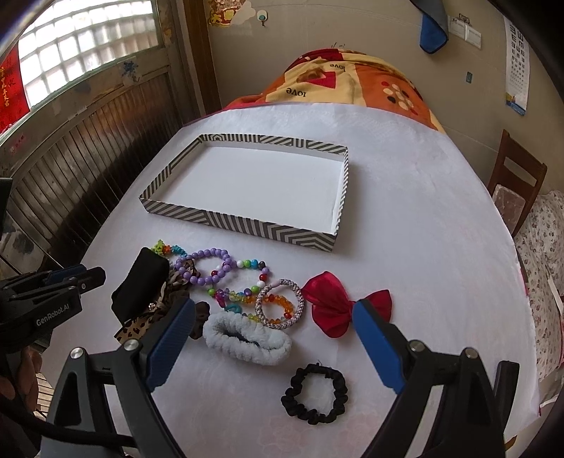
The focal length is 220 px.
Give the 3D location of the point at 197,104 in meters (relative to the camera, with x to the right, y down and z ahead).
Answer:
(-0.300, -0.542, 0.697)

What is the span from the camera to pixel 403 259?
0.26 meters

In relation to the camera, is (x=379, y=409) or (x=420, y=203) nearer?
(x=379, y=409)

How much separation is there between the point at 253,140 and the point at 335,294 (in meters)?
0.35

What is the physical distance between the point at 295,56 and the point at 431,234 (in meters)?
0.74

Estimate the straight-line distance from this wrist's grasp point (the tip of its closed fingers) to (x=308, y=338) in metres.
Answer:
0.11

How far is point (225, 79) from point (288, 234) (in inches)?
31.57

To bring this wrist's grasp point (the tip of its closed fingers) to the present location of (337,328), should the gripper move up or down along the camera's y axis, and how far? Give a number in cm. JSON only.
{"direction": "down", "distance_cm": 4.7}

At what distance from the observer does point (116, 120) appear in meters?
0.39

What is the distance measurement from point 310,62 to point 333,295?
70.4cm

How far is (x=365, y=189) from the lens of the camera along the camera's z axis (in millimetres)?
345

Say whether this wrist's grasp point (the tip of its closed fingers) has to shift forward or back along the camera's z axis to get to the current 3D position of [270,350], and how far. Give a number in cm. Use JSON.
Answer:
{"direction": "forward", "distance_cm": 4.5}

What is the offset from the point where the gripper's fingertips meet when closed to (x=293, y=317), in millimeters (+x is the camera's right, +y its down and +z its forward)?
(21, 46, 90)

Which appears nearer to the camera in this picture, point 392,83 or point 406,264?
point 406,264

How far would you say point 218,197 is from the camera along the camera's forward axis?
350 mm

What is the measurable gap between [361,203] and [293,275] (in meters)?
0.17

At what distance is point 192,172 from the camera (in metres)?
0.40

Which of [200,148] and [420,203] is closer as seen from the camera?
[420,203]

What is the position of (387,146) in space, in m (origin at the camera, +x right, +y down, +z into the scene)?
(0.256, -0.208, 0.399)

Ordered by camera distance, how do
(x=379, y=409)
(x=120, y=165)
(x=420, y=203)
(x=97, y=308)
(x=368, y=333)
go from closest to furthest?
(x=368, y=333) → (x=379, y=409) → (x=97, y=308) → (x=420, y=203) → (x=120, y=165)

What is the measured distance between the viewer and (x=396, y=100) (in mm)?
433

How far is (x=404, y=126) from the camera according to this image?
0.40m

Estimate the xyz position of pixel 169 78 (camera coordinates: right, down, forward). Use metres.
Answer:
(-0.341, -0.534, 0.503)

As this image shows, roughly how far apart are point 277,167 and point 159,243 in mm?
246

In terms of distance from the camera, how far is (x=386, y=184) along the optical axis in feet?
1.16

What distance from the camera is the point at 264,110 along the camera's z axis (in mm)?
462

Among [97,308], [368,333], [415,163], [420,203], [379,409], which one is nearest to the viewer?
[368,333]
